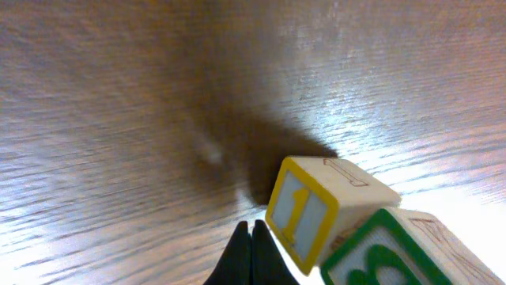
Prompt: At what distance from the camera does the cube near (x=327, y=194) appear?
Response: 75 mm

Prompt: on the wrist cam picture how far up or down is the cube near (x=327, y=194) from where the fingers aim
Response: Up 26 mm

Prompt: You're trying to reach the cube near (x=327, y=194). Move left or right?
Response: Right

